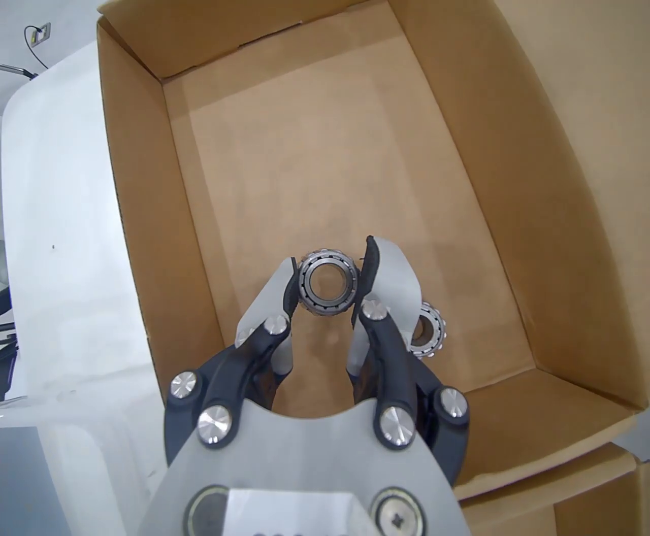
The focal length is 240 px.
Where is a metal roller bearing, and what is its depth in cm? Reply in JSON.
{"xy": [317, 304], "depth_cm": 12.5}
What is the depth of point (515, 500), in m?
0.097
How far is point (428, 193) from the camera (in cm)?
16.5
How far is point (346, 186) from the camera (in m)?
0.172
